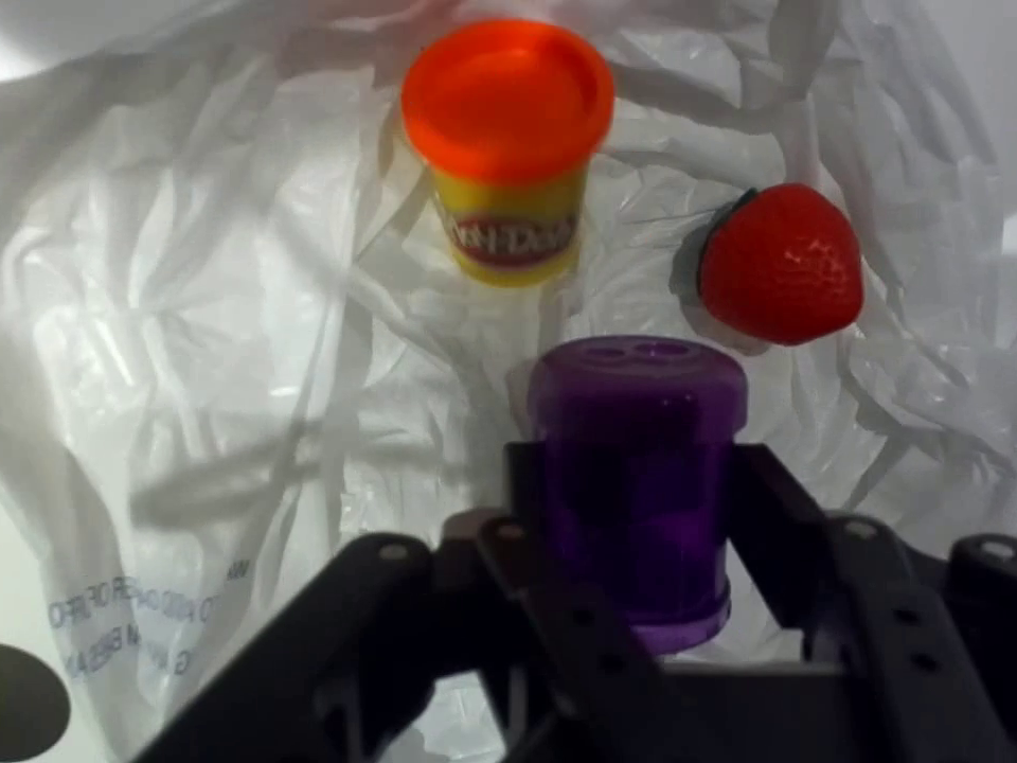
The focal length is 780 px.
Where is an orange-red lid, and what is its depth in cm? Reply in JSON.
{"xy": [506, 91], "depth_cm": 17.3}
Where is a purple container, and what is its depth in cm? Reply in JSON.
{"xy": [638, 398], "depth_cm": 14.6}
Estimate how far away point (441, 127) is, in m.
0.171
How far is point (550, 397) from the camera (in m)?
0.154
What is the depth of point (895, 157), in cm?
23.9
